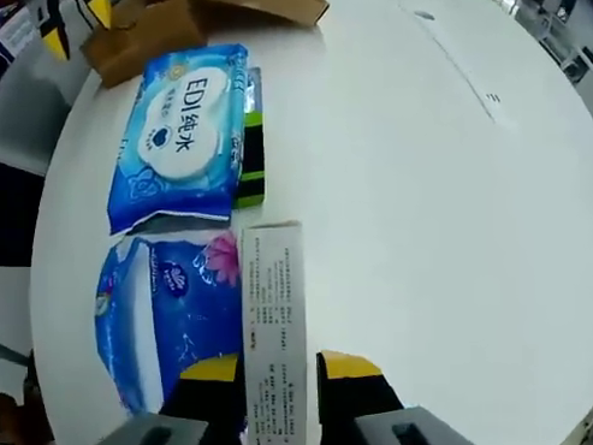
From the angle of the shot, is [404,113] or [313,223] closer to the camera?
[313,223]

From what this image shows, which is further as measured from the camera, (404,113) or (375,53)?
(375,53)

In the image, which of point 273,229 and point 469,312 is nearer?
point 273,229

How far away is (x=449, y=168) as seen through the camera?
19.0 cm

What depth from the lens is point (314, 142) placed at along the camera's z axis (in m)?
0.20

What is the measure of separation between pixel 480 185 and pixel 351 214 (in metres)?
0.13

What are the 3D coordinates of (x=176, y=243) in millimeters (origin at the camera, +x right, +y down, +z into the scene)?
(-66, 11, 128)

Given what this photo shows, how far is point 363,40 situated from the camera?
250 millimetres

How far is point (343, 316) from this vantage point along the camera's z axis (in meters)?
0.16

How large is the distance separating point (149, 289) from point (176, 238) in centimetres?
3.3

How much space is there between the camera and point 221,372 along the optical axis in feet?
0.27

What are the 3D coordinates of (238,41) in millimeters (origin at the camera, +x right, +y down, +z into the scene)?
(-67, -233, 256)

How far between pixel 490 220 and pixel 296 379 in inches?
7.98

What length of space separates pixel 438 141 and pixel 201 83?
8.41 inches

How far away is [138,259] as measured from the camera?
0.393ft

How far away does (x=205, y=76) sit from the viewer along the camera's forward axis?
0.18 m

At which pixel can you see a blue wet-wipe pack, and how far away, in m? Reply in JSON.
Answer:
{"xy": [181, 140], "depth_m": 0.166}

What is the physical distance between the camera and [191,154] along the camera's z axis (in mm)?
163

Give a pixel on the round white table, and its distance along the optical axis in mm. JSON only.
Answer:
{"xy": [433, 189], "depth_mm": 184}

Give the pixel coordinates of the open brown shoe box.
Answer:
[211,0]

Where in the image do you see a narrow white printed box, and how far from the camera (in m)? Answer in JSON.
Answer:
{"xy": [276, 321], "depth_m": 0.096}

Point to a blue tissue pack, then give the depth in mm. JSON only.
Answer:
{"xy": [161, 321], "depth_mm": 109}
